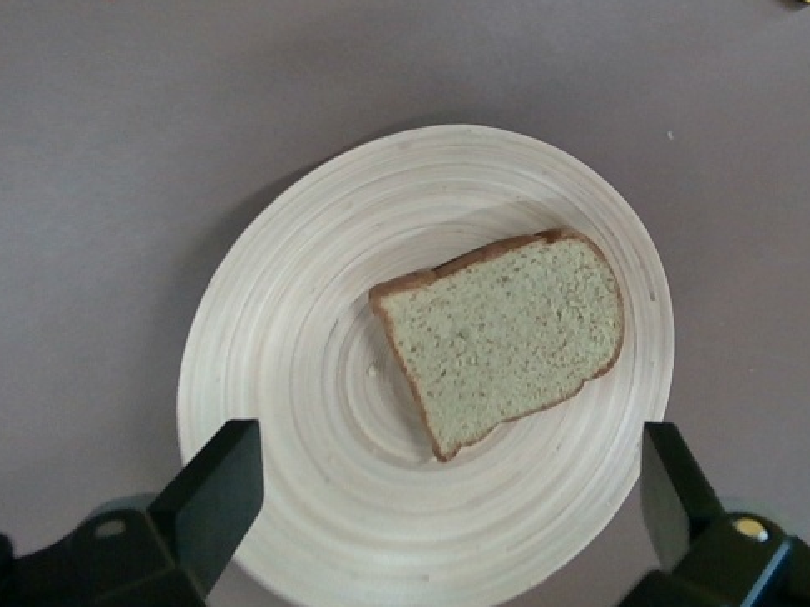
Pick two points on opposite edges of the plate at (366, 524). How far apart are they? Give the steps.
Physical span ≈ 30.0 cm
Opposite edges: (182, 366), (671, 366)
Apparent span = 671 − 182 = 489 px
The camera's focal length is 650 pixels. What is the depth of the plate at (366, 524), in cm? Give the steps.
Depth = focal length × physical span / apparent span = 650 × 30.0 / 489 = 39.9 cm
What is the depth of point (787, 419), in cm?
54.2
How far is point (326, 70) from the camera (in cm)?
37.8
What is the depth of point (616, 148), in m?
0.454
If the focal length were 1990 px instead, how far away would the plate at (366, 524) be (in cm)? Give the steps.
Depth = focal length × physical span / apparent span = 1990 × 30.0 / 489 = 122.1 cm
